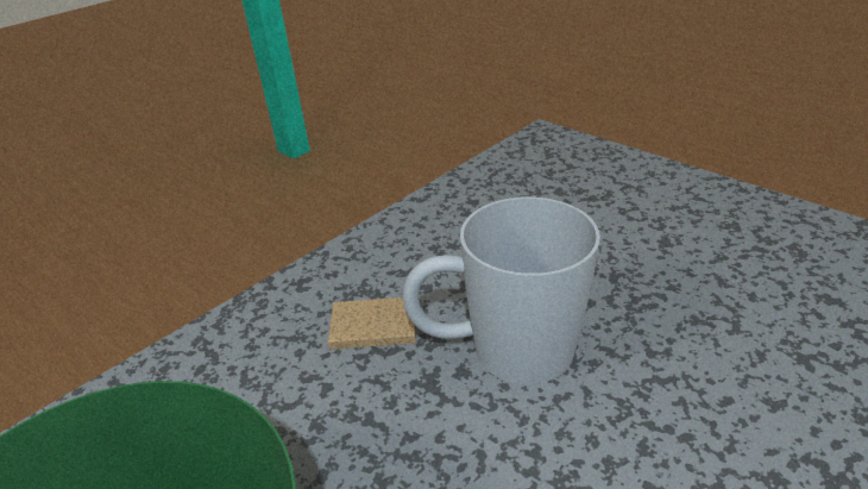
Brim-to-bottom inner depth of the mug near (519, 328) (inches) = 3.5
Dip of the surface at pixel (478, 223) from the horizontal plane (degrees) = 88
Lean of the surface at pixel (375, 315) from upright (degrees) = 90
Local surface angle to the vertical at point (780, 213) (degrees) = 90
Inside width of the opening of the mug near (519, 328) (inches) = 3.0
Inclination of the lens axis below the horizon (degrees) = 35
